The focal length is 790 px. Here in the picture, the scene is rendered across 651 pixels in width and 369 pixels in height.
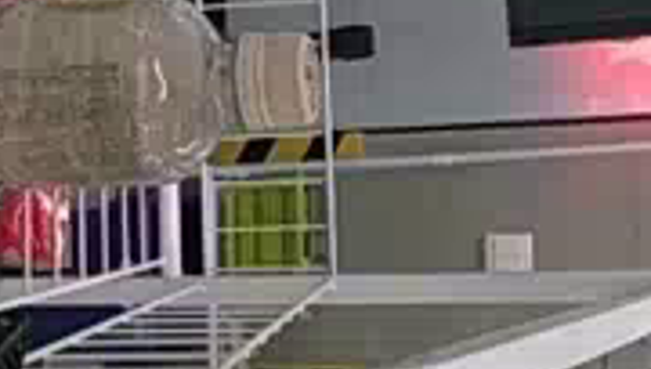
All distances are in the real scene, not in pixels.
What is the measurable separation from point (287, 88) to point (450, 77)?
1884 mm

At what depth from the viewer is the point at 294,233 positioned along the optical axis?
1.82 m

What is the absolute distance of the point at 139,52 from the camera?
227 mm

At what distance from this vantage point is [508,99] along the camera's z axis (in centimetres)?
205.4

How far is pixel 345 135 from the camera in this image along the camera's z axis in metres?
2.08

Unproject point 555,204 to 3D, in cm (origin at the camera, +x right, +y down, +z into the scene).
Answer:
(58.6, 4.8, 200.7)

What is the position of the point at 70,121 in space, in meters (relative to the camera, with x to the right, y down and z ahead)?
(-0.074, -0.019, 0.228)

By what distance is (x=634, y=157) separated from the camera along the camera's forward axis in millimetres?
1966

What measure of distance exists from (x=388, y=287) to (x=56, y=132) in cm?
25.3

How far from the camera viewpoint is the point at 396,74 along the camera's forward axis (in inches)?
82.37

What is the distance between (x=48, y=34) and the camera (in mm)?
230

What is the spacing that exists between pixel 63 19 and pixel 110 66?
0.077ft

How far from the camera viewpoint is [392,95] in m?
2.11

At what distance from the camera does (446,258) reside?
2065 millimetres

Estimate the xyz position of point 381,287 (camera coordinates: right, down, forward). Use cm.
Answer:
(3.1, 5.7, 44.4)
